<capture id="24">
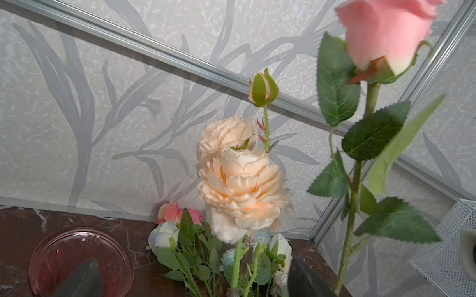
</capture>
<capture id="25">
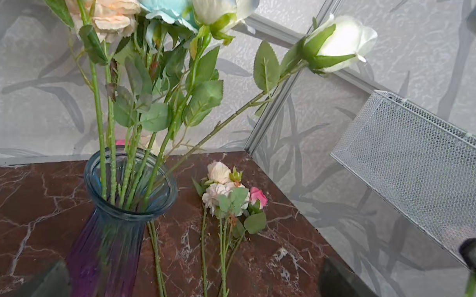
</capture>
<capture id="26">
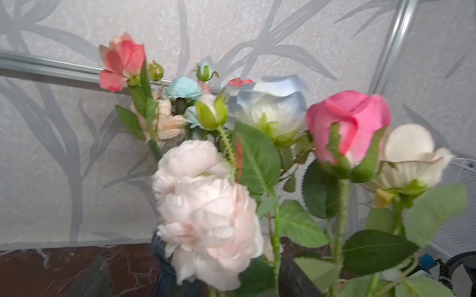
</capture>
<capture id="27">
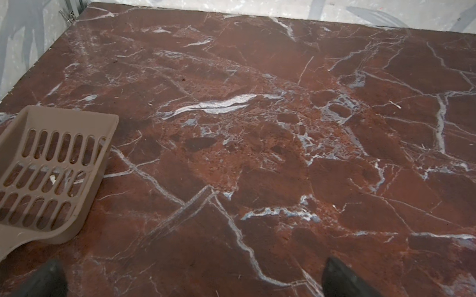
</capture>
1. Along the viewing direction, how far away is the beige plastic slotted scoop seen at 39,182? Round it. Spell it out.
eighteen centimetres
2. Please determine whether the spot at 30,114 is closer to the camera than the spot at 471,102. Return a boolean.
true
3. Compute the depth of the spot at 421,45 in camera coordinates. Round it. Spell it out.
thirty-seven centimetres
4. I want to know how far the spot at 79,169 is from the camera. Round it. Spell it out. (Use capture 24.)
fifty-five centimetres
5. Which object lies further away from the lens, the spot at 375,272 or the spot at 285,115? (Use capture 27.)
the spot at 285,115
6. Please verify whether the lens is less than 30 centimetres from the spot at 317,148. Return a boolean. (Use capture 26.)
true
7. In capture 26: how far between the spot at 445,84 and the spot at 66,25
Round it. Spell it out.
ninety centimetres
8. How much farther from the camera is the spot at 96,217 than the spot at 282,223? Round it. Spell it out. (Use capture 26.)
thirty-eight centimetres
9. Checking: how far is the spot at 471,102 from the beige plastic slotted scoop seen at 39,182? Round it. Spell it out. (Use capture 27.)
forty-one centimetres
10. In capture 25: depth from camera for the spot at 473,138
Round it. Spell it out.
sixty-two centimetres
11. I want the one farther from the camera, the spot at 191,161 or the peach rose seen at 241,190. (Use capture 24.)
the spot at 191,161
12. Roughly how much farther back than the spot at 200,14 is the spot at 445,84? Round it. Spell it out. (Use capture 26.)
seventeen centimetres
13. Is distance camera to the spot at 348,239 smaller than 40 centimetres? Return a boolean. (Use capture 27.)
true
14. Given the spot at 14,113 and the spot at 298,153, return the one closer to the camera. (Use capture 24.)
the spot at 14,113
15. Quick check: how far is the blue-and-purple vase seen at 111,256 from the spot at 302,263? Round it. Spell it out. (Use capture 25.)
forty-nine centimetres
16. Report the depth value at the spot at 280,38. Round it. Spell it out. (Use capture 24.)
sixty-one centimetres
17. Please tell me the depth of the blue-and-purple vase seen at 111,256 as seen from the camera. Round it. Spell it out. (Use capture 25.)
twenty-eight centimetres
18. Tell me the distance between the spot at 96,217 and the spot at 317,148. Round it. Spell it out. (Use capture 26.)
sixty-one centimetres
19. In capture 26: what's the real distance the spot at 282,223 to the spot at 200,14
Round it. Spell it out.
fifty centimetres
